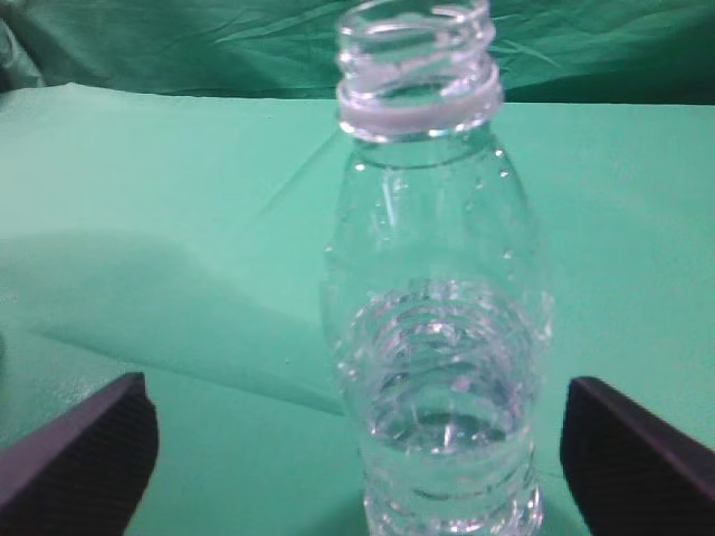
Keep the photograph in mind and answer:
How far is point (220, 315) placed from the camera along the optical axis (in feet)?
1.07

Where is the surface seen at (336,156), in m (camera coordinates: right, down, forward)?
(-0.020, -0.079, 0.474)

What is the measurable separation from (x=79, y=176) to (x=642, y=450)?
0.53 metres

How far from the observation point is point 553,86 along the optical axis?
49.3 centimetres

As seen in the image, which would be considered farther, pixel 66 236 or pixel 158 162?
pixel 158 162

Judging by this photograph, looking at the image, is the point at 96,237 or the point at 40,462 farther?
the point at 96,237

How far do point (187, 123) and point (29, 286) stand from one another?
0.26m

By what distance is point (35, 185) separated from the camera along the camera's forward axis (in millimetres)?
501

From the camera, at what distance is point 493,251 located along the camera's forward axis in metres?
0.33

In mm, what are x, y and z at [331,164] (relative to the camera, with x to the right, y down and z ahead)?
(-24, -71, 462)

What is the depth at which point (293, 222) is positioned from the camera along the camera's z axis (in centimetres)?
39.8

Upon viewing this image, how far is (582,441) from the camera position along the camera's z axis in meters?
0.11

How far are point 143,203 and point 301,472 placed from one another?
0.30 m

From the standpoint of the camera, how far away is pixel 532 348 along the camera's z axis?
0.842 feet

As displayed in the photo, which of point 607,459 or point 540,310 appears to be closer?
point 607,459

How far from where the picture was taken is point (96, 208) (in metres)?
0.46

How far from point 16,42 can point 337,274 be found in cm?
65.6

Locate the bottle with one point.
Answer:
[431, 324]
